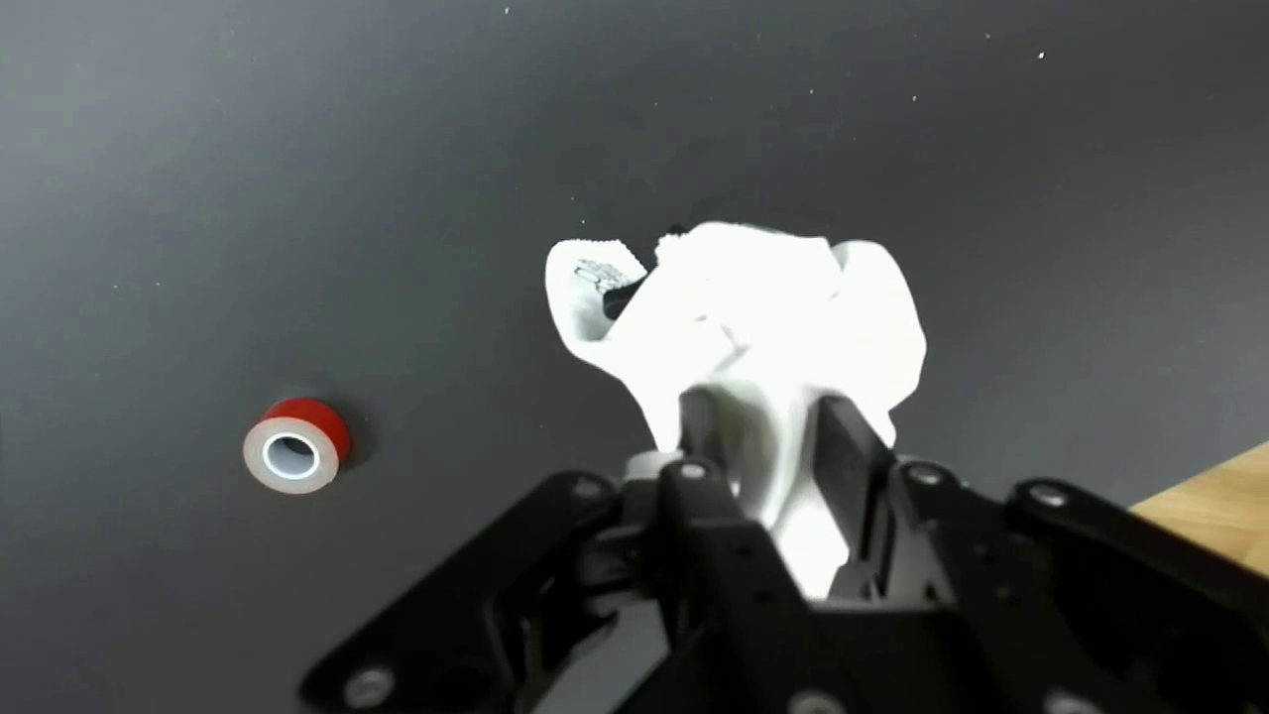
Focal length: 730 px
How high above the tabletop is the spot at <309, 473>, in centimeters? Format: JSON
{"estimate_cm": 2.4}

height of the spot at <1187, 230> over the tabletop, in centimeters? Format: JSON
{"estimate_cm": 0.0}

